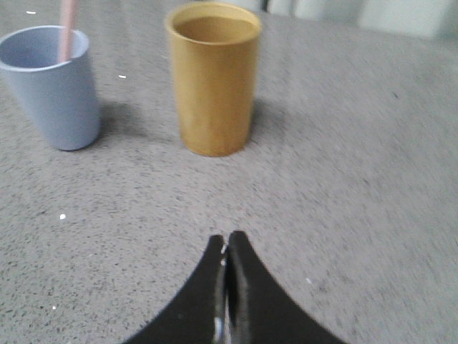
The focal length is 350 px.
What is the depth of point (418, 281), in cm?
29.2
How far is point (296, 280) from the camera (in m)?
0.286
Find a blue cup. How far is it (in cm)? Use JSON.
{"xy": [54, 92], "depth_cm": 30.6}
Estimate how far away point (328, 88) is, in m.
0.482
